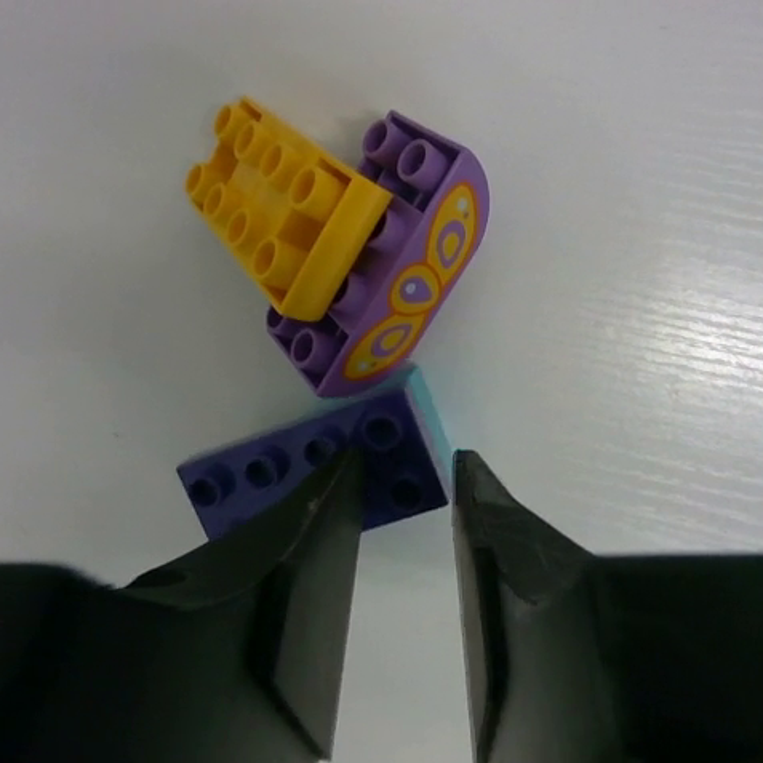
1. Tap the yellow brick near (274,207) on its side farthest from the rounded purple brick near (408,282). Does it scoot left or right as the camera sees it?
right
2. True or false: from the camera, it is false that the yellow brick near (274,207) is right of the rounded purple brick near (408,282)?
true
